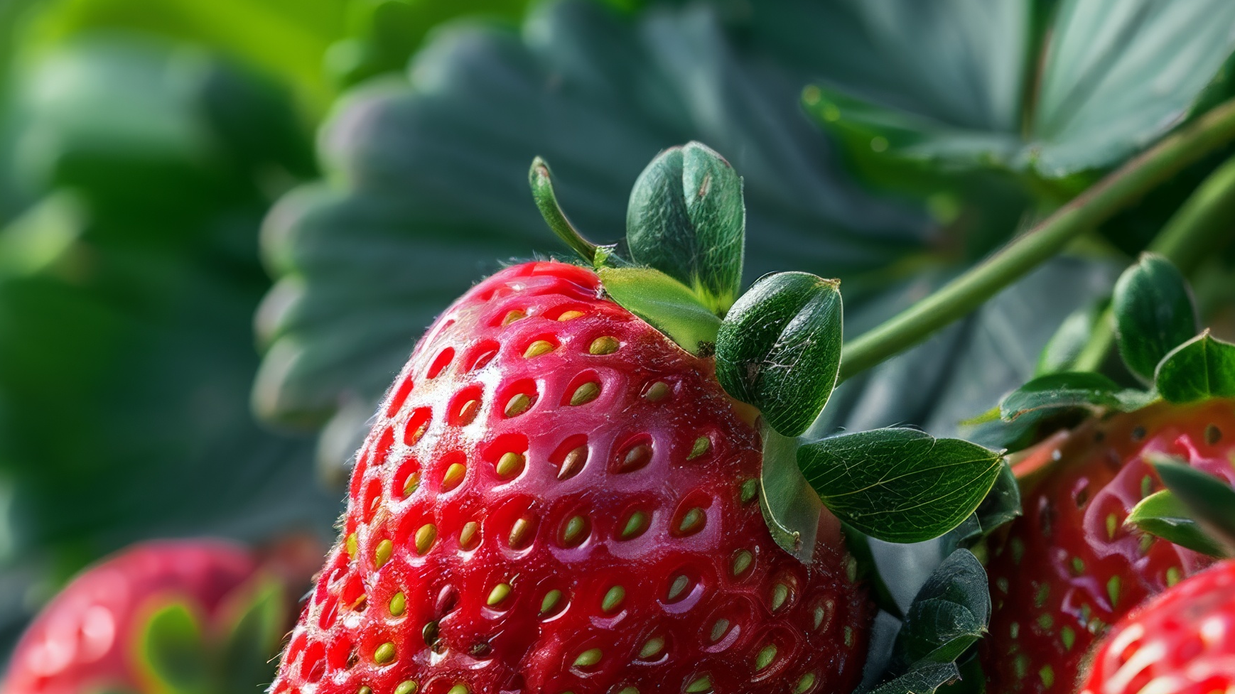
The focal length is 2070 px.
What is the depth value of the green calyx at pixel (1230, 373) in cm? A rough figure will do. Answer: 13 cm
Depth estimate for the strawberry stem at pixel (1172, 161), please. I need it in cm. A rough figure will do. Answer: 14 cm
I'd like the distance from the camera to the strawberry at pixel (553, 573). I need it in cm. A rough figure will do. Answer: 12 cm
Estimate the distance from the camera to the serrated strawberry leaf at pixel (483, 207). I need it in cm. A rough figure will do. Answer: 17 cm
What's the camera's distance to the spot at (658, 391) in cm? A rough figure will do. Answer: 12 cm
